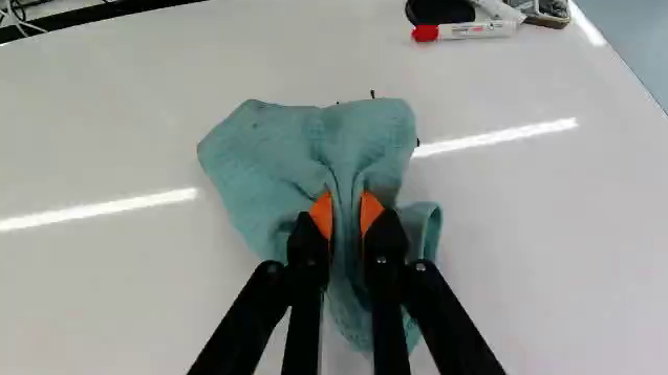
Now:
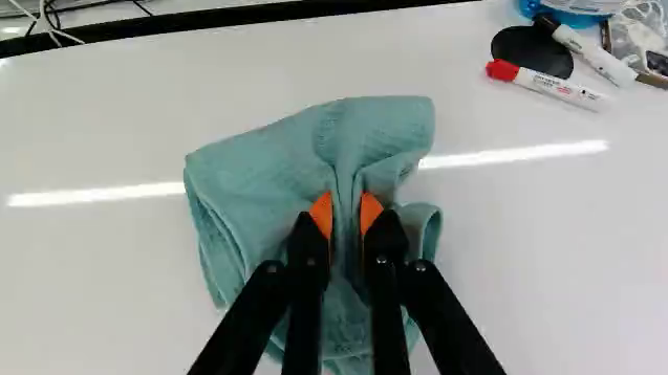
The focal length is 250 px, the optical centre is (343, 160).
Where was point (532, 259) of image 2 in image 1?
[429, 166]
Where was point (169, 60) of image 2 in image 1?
[122, 37]
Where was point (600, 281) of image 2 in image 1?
[486, 179]
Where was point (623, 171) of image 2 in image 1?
[512, 95]
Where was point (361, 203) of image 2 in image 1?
moved
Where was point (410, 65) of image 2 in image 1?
[334, 26]
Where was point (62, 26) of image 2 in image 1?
[27, 18]
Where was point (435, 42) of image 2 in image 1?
[357, 6]
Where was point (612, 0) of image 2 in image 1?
out of view
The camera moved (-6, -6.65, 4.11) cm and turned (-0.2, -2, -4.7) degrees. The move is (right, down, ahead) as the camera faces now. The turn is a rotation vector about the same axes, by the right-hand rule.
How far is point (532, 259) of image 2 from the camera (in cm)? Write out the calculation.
In image 1: (429, 166)
Lens distortion: small
Corrected for the turn = (429, 166) rotated by (0.2, 2, 4.7) degrees = (438, 173)
Shift in x = 438 − 532 = -94 px
Pixels from centre = 438 − 343 = 95 px
Depth = (focal length × move right − pixels from centre × move ahead) ÷ shift = (250 × (-6) − 95 × 4.11) ÷ (-94) = (-1500 − 390.45) ÷ (-94) = -1890.45 ÷ (-94) = 20.1 cm
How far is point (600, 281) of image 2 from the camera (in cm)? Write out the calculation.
In image 1: (486, 179)
Lens distortion: too large to triangulate
Depth by eye ≈ 18.9 cm
